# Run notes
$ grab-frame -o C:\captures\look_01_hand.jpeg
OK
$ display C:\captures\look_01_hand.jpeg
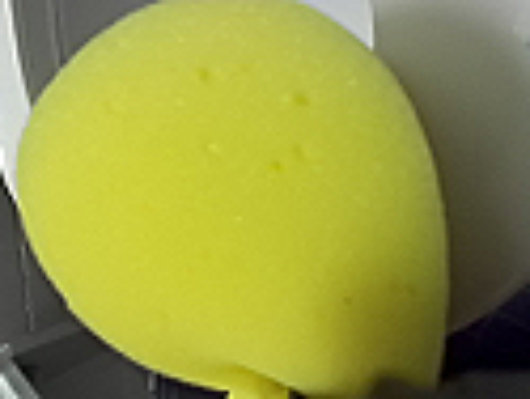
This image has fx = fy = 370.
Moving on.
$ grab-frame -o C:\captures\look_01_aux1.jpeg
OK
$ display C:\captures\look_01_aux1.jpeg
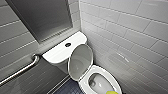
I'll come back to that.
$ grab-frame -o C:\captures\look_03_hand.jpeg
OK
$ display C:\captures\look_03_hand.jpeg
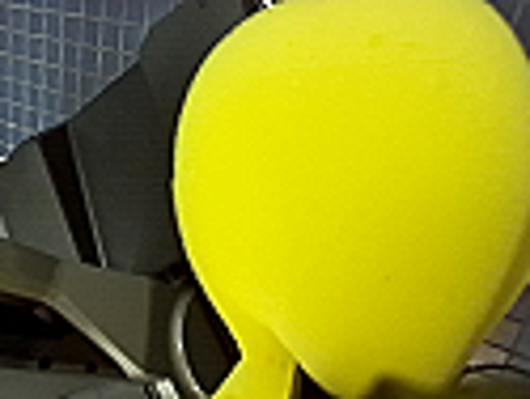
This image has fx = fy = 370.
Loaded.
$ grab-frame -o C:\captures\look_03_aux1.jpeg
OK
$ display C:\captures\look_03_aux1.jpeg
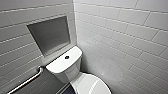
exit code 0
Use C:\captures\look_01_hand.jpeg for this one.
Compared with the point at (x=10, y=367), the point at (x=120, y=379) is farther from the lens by one hundred ninety-eight millimetres.
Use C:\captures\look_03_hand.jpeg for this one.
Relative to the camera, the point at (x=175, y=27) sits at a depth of three hundred fifty-nine millimetres.
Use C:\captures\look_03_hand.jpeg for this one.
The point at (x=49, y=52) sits seven hundred eighty-nine millimetres from the camera.
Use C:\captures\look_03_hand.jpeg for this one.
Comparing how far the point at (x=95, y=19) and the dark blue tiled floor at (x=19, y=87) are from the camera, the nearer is the point at (x=95, y=19).
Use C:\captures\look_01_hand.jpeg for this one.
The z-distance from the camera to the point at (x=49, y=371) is nine hundred one millimetres.
